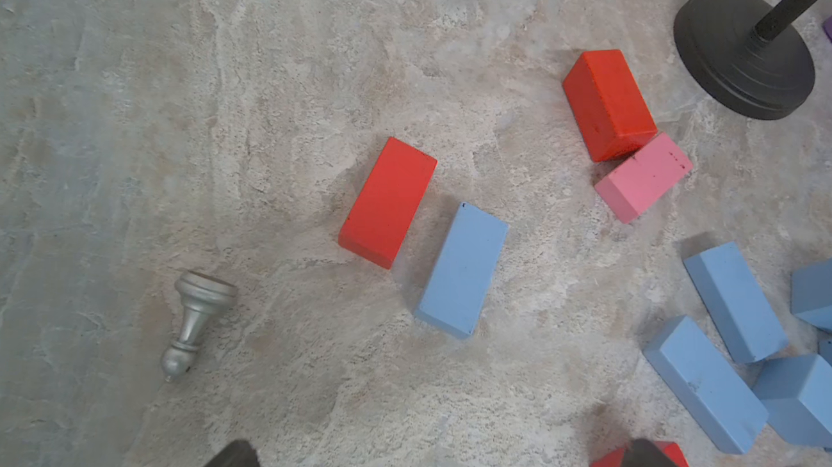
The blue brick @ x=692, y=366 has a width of 1.2 inches.
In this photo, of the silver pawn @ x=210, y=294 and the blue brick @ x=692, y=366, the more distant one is the blue brick.
